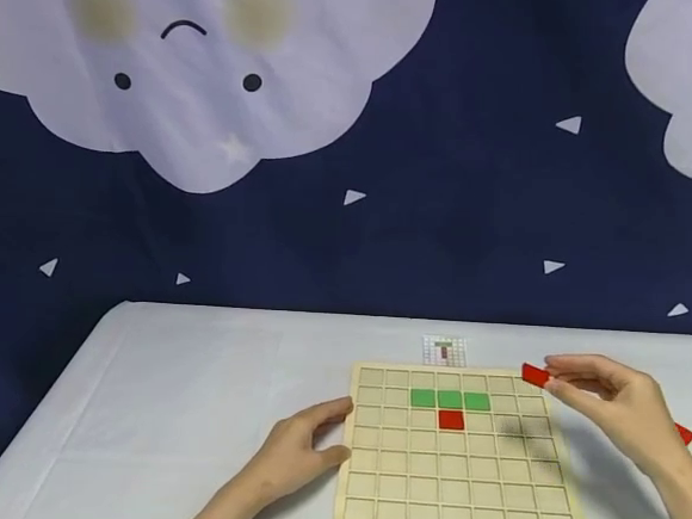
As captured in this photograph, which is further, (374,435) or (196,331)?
(196,331)

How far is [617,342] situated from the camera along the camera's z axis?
28.26 inches

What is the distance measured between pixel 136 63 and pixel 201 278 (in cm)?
30.6

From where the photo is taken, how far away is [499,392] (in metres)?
0.62

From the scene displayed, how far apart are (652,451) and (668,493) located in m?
0.03

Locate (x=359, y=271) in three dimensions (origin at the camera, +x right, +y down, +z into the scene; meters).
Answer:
(0.016, 0.017, 0.698)

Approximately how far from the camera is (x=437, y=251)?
2.203 ft

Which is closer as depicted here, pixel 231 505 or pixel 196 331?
pixel 231 505

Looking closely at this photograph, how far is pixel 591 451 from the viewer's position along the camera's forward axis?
1.803 ft

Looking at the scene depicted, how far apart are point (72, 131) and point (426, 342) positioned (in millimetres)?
479

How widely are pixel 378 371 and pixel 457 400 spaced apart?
0.311ft

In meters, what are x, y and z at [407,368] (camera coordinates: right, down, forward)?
(0.071, 0.141, 0.651)

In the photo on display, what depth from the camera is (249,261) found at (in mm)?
705

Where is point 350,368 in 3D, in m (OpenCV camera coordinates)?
(0.005, 0.141, 0.649)

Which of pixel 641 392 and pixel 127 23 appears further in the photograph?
pixel 127 23

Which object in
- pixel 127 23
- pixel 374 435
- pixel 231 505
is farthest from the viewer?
pixel 374 435

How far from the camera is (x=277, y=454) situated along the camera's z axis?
1.604 feet

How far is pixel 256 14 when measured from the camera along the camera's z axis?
500mm

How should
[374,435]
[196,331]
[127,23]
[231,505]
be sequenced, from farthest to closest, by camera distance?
[196,331], [374,435], [127,23], [231,505]

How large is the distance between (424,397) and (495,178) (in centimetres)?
27.3

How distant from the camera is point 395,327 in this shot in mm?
724

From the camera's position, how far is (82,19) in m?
0.52

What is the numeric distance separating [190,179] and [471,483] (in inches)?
17.84
